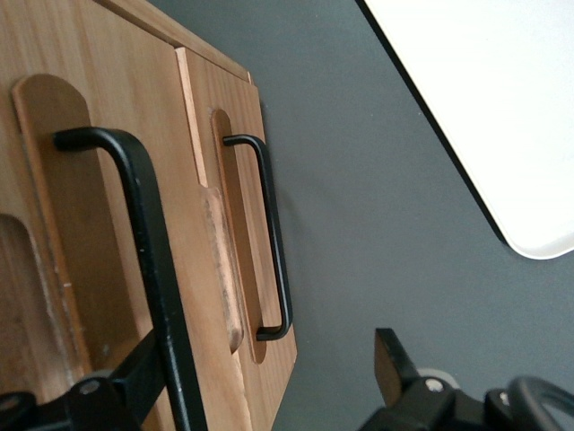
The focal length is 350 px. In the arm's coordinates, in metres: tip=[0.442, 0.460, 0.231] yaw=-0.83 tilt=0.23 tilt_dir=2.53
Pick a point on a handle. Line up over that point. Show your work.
Handle: at (265, 332)
Spot straight below the gripper: (332, 223)
Error right in the image: about -0.041 m
Error up in the image: about -0.067 m
Image right, in the arm's axes = (cos(yaw), sin(yaw)) = (cos(-0.83), sin(-0.83)) = (0.675, -0.738)
Image up, in the arm's axes = (-sin(yaw), cos(yaw)) = (0.738, 0.675)
Move = error right * image right + error up * image up = -0.041 * (0.675, -0.738) + (-0.067) * (0.738, 0.675) = (-0.077, -0.015) m
Goal = tip + move = (0.442, 0.460) + (-0.077, -0.015) = (0.365, 0.445) m
Length of the move = sqrt((-0.077)^2 + (-0.015)^2) = 0.078 m
Lined up to begin with (within 0.02 m)? 0.078 >= 0.02, so no
